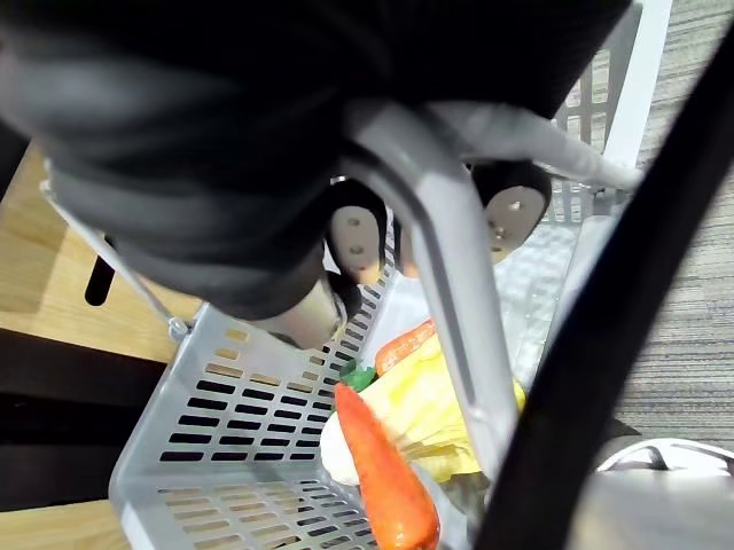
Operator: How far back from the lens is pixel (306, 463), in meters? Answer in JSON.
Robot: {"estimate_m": 0.337}
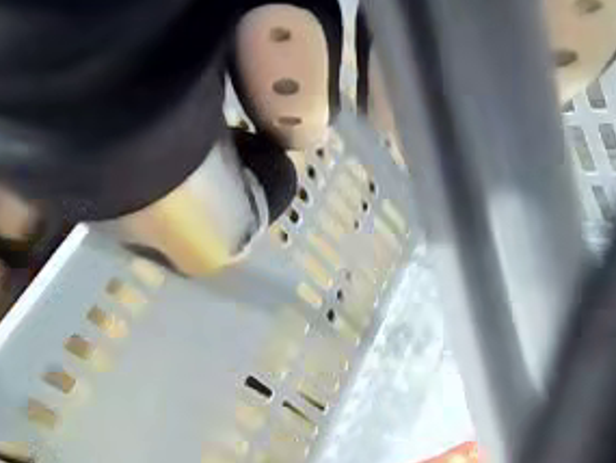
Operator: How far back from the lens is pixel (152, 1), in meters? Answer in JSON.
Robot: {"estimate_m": 0.063}
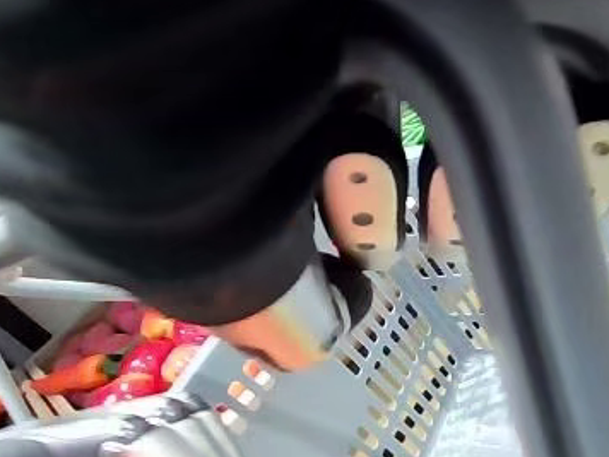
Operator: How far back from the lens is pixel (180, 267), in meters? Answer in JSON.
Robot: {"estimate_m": 0.081}
